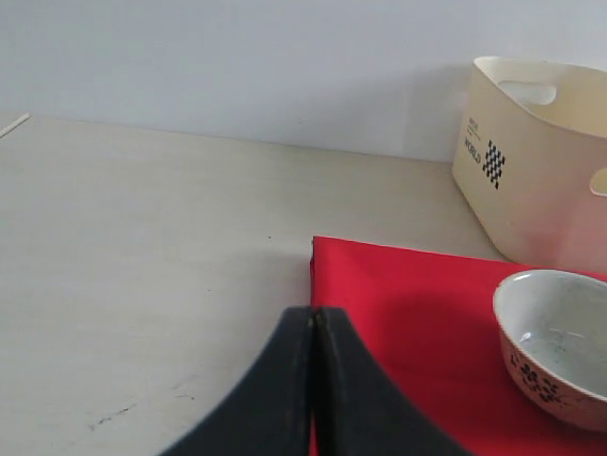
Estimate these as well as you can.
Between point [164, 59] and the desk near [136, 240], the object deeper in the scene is point [164, 59].
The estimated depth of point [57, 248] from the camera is 0.435 meters.
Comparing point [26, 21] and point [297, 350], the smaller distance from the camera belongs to point [297, 350].
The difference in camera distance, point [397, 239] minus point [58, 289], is 0.081 meters.
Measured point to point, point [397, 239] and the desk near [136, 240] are 0.227 meters apart.
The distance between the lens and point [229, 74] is 0.594 meters.
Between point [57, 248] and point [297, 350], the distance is 0.394 meters.
